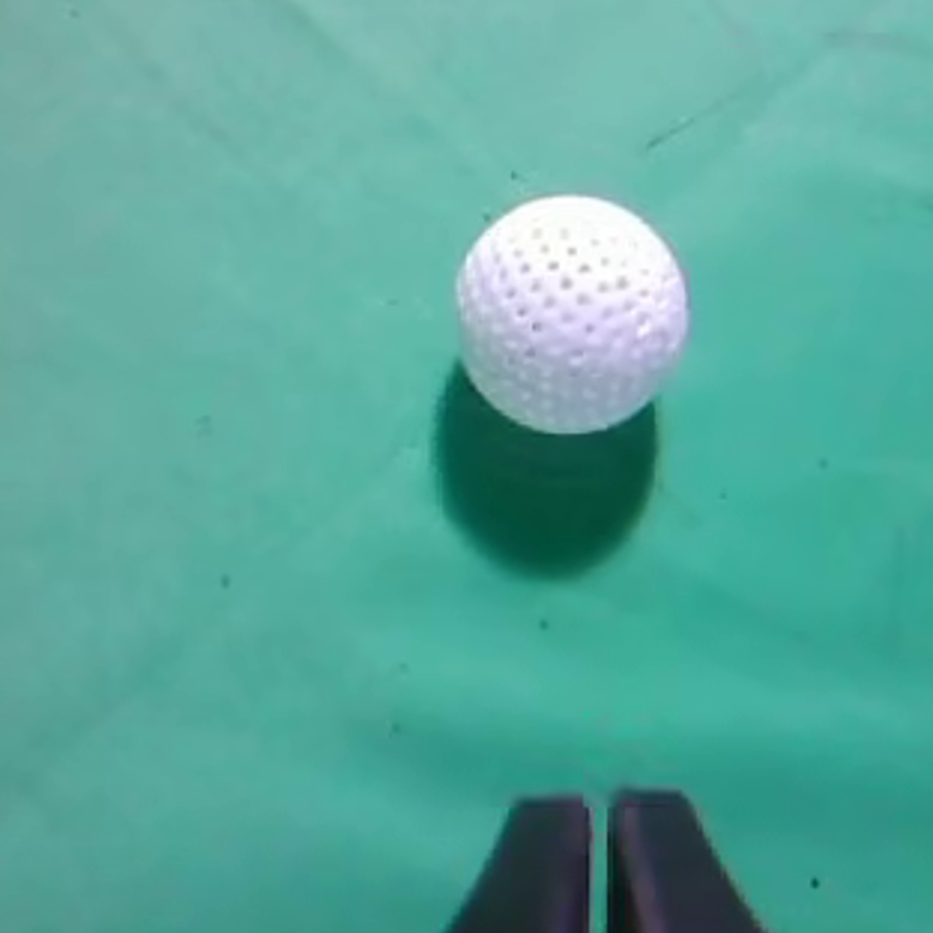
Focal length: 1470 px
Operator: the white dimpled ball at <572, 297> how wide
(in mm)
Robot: Around 37 mm.
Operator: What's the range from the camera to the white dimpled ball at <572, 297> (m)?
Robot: Around 0.231 m.
